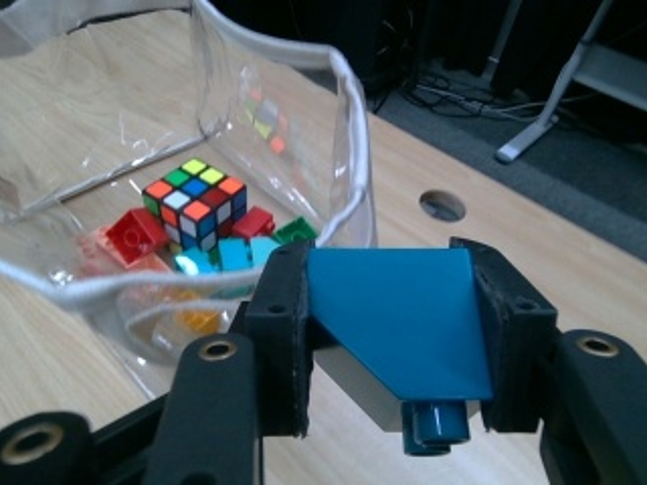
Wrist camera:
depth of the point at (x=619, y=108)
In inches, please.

71.5 in

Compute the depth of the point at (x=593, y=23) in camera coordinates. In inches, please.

60.8 in

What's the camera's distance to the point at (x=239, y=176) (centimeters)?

44.3 cm

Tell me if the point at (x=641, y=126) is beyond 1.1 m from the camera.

Yes

